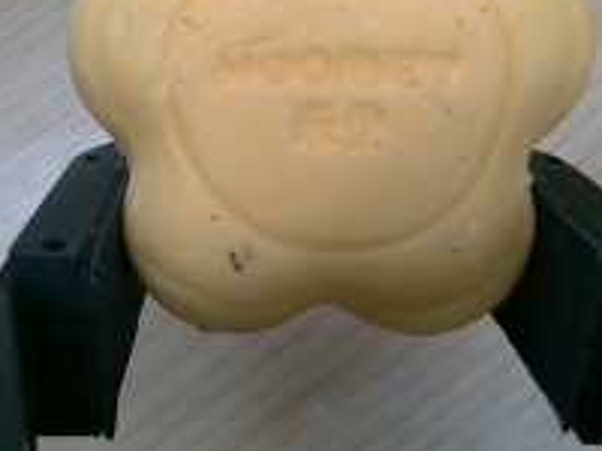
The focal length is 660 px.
Please report the distance between the lens and the spot at (167,16). (Unit: cm)
Answer: ~6.2cm.
Find the distance between the spot at (410,94) and the spot at (167,16). (Unit: cm)
Answer: ~2.5cm.
What is the depth value of the spot at (434,410), in cm?
Answer: ~14.5cm.
What distance separates the spot at (139,428) from the camera, in cm?
Answer: ~14.4cm.
Find the real distance, not the image one, between the spot at (176,100) and the spot at (173,175). (Unit: cm)
Answer: ~0.8cm.
Depth of the spot at (173,175) from the viewer, in cm?
Answer: ~6.5cm.
